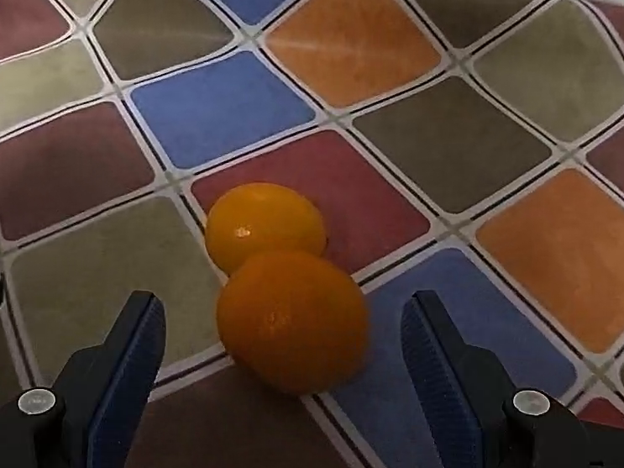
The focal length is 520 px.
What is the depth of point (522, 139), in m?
0.218
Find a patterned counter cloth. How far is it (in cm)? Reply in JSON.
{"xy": [622, 199], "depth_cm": 18.9}
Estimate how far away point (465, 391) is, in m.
0.079
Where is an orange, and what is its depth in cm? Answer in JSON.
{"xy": [291, 317], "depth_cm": 12.3}
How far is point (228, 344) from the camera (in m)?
0.130
